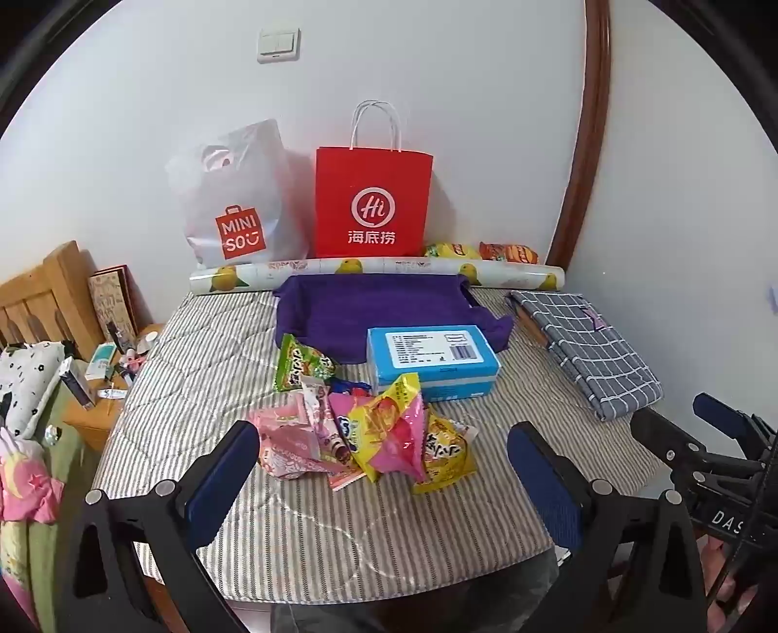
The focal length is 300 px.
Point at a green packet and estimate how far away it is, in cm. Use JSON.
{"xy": [298, 359], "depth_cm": 35.5}
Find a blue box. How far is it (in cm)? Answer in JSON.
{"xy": [455, 363], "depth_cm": 34.7}
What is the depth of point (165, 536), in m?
0.045
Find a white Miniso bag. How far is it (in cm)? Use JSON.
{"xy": [231, 185], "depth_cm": 43.4}
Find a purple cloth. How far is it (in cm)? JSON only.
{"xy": [330, 313], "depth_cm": 50.7}
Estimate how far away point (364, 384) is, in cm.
38.2
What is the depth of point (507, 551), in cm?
21.7
